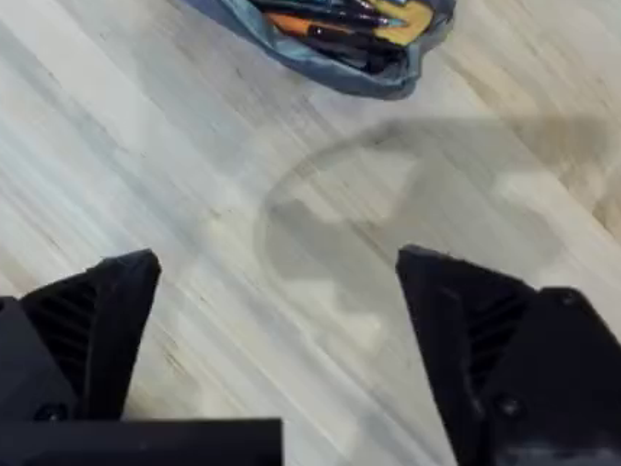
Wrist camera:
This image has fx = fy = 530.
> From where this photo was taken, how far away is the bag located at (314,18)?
It's roughly 36.1 cm from the lens.
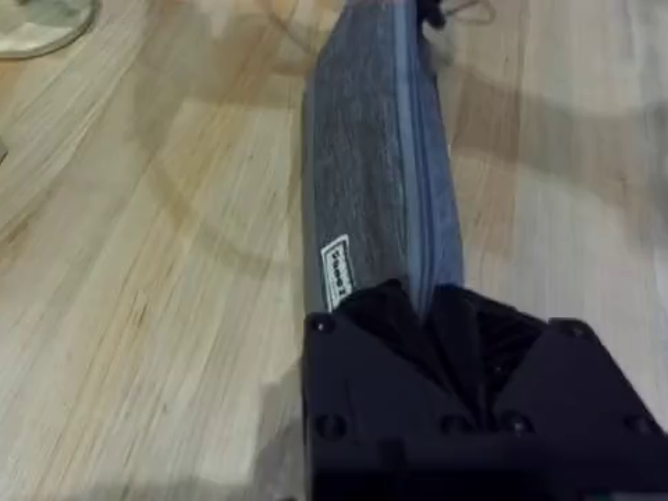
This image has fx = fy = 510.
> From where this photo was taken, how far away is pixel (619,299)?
It's roughly 31.5 cm from the lens.
